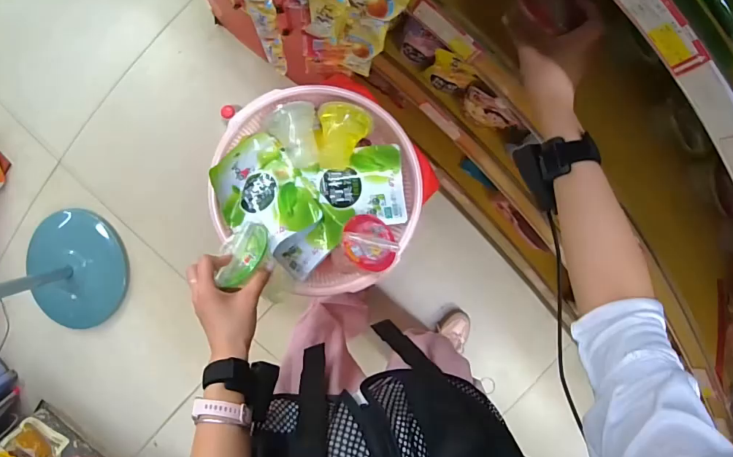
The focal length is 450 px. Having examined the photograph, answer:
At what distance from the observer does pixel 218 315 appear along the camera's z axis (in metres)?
0.461

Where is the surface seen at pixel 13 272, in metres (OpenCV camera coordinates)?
(-1.119, 0.101, 1.108)

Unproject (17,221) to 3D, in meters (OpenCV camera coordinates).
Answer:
(-1.117, -0.068, 1.137)

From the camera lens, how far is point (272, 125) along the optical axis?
690 millimetres

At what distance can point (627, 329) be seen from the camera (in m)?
0.290

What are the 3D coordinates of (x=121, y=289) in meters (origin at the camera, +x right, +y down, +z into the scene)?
(-0.714, 0.163, 1.170)

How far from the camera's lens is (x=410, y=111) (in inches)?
42.62

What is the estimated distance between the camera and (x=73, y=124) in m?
1.135

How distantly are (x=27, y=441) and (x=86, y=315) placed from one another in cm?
48.6

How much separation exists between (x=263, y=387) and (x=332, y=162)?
13.88 inches

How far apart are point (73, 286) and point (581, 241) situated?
1309 millimetres

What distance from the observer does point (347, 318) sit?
3.625 feet

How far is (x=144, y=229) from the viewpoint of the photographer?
1154mm

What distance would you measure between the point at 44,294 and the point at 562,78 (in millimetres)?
1424

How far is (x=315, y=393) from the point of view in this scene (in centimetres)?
50.6

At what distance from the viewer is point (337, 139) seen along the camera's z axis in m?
0.671
